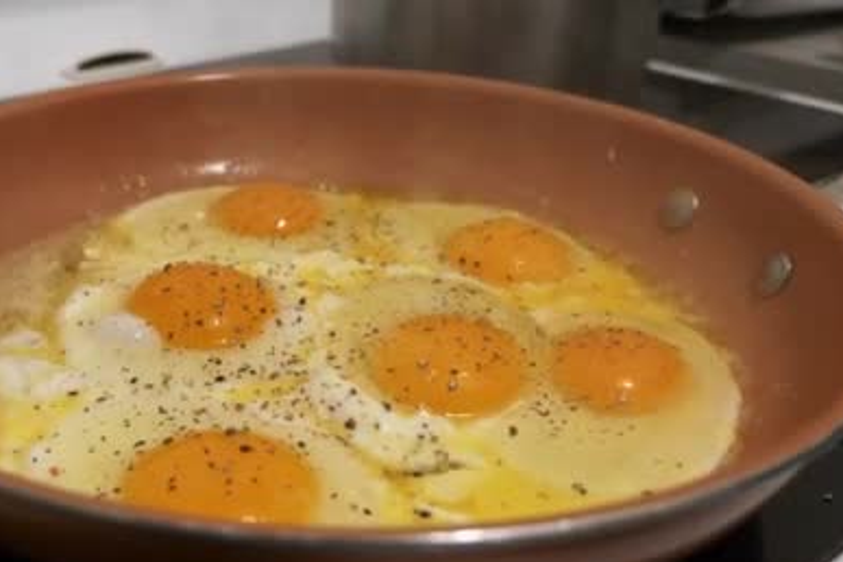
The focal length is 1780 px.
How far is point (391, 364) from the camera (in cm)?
42.8
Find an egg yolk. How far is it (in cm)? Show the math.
Position in the image: (225, 478)
Edges: (127, 473), (316, 484)
Size in the image = √((316 - 127)² + (484 - 473)²) = 189 px
Actual size ≈ 4.0 cm
Depth = focal length × actual size / size in the image = 1780 × 4.0 / 189 = 37.7 cm
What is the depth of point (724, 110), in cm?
55.1
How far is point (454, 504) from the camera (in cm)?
38.6
